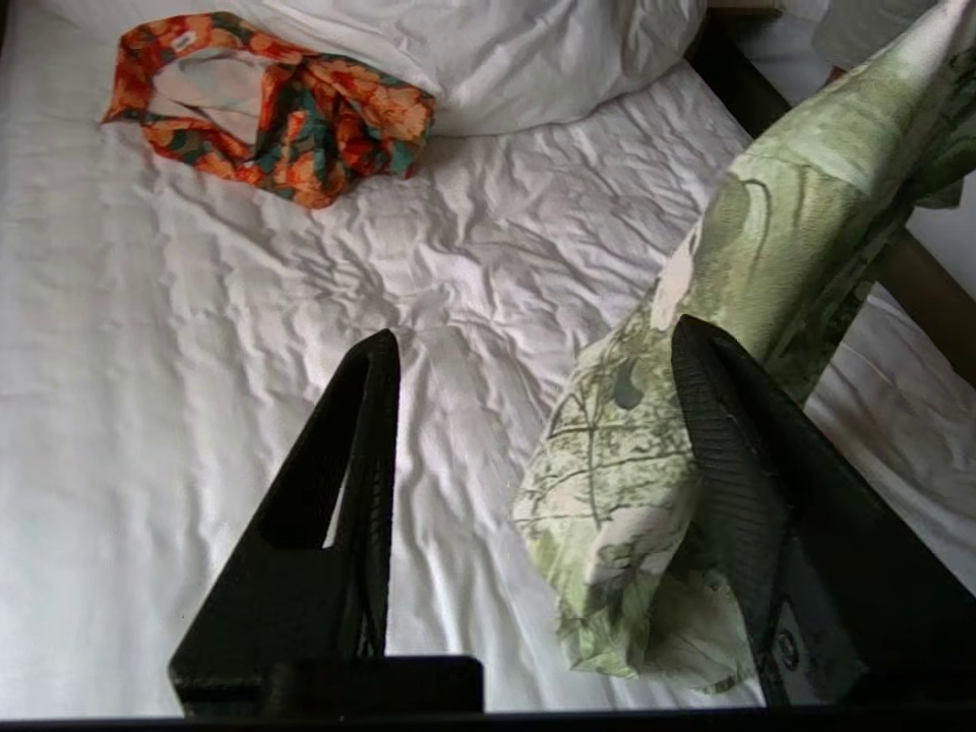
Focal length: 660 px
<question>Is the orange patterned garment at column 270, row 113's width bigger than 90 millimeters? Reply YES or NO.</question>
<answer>YES</answer>
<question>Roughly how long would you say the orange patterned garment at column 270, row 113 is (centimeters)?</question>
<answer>44.8</answer>
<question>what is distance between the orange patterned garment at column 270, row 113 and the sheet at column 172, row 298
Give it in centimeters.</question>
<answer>27.6</answer>
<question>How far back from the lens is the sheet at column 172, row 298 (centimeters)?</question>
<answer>75.2</answer>
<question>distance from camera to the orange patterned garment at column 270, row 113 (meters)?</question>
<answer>0.837</answer>
